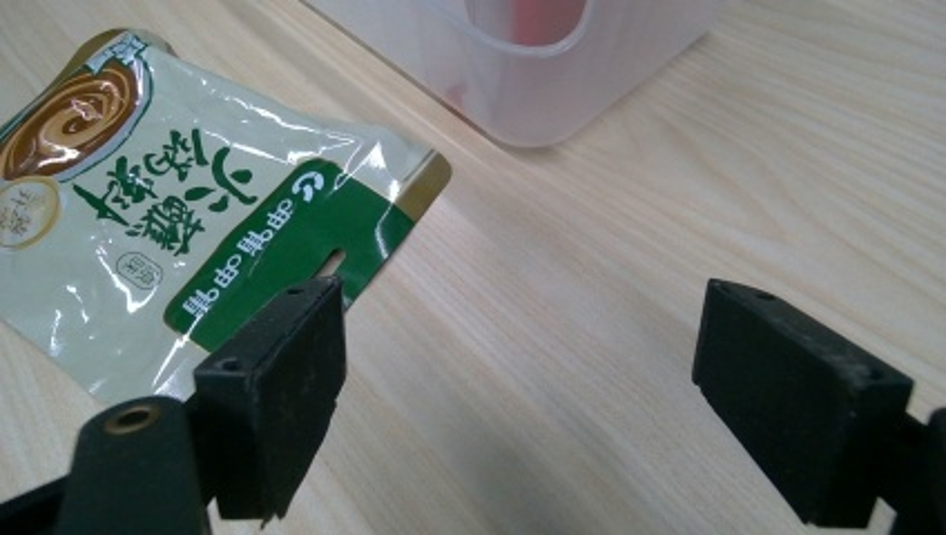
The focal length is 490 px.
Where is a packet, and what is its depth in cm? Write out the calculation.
Position in the image: (188, 195)
Opposite edges: (57, 362), (269, 100)
Span in pixels = √((269 - 57)² + (362 - 100)²) = 337 px
Real span ≈ 11.4 cm
Depth = focal length · real span / span in pixels = 490 · 11.4 / 337 = 16.6 cm
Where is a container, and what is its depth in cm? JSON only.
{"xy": [529, 61], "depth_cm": 14.3}
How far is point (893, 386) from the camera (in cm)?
6.1
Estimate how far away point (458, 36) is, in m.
0.156
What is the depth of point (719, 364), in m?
0.089
